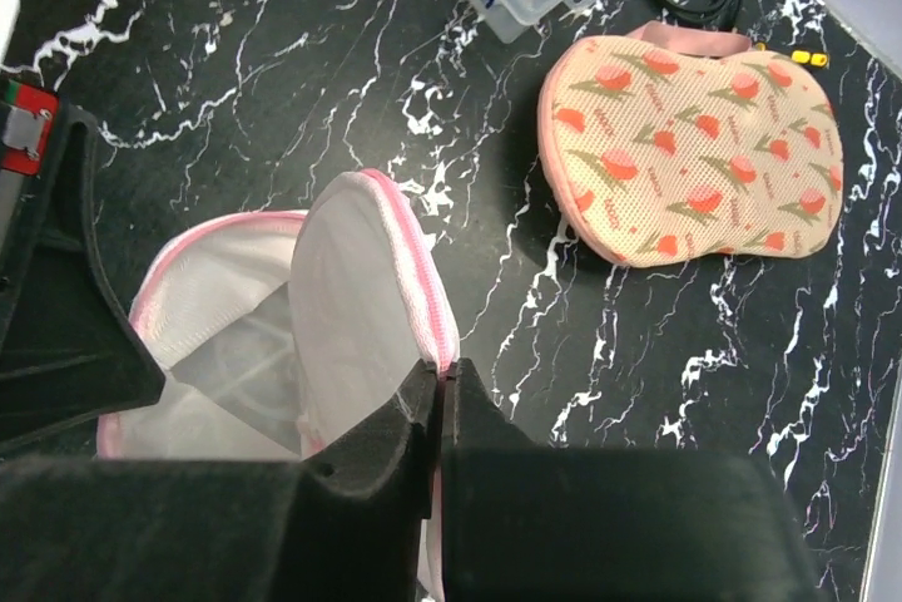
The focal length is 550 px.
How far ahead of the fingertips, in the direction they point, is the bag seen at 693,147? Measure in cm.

26.7 cm.

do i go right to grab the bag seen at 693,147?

Yes.

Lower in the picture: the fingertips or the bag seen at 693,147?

The fingertips.

